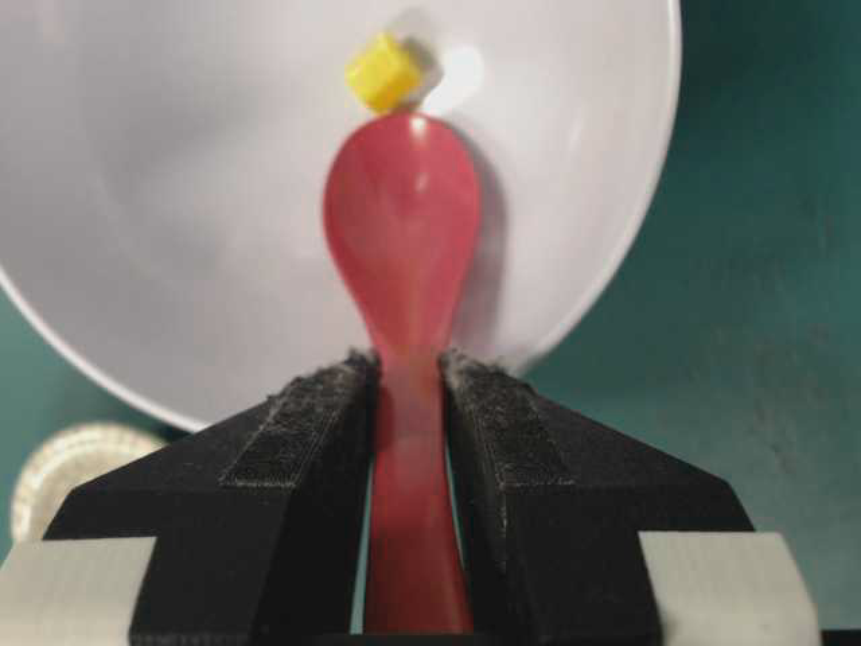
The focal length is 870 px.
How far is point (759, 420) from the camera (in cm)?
23.2
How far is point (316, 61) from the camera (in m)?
0.223
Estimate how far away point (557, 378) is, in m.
0.240
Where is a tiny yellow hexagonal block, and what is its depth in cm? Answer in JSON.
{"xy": [384, 70], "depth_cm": 20.9}
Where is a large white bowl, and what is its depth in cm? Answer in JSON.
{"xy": [162, 203], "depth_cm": 21.8}
